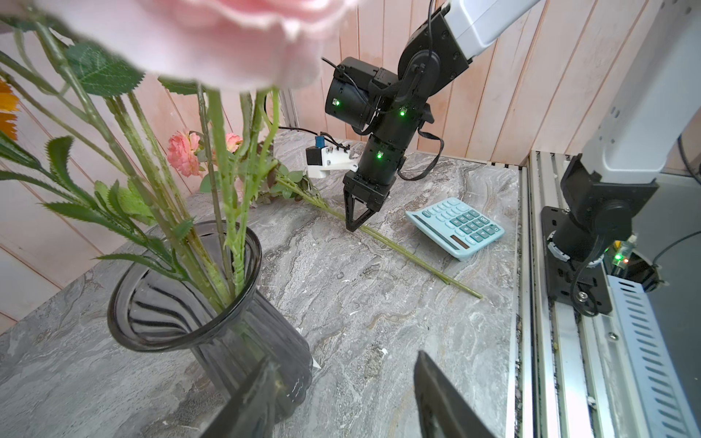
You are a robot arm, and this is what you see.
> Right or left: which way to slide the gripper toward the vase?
Left
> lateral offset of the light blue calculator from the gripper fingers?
Right: 18.8cm
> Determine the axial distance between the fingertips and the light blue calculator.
33.0cm
